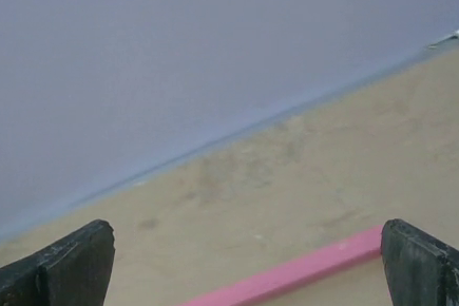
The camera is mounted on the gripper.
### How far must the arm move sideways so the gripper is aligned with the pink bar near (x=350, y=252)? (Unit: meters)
Right 0.088 m.

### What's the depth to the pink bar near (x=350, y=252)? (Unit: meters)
0.400 m.

